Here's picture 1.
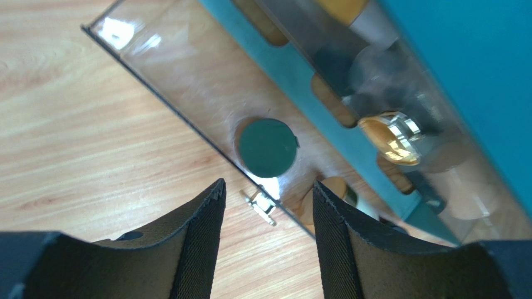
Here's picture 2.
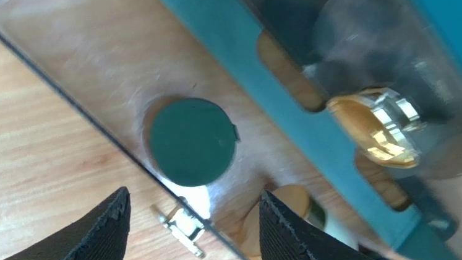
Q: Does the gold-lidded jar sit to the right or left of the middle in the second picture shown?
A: right
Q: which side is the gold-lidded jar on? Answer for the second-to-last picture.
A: right
